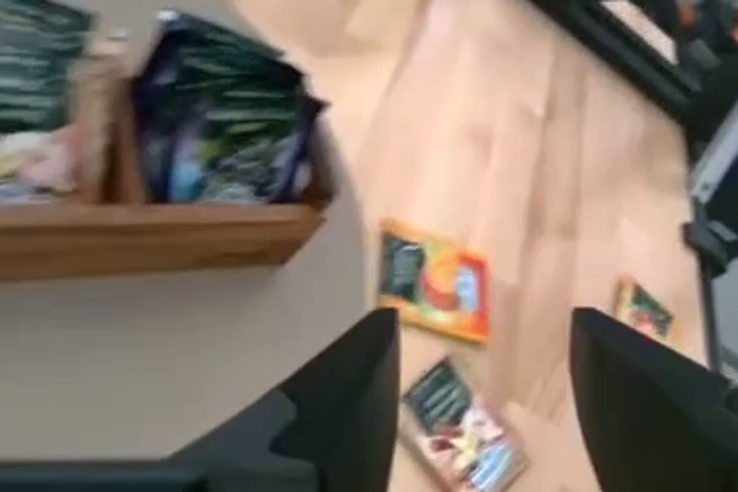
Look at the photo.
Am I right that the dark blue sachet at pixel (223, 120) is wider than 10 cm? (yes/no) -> No.
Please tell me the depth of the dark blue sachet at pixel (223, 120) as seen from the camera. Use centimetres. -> ~26.9 cm.
